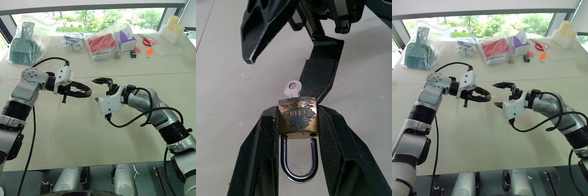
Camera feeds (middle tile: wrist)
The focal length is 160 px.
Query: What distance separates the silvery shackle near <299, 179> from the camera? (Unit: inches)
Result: Roughly 3.2 in.
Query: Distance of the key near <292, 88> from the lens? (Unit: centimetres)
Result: It's 11.0 cm away.
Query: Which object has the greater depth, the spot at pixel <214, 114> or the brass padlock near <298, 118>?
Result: My answer is the spot at pixel <214, 114>.
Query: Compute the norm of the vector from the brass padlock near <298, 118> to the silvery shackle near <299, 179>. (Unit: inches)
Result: They're about 1.2 in apart.
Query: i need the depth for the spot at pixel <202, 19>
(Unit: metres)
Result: Close to 0.381 m.
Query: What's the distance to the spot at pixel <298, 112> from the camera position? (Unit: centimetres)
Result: Roughly 9.3 cm from the viewpoint.
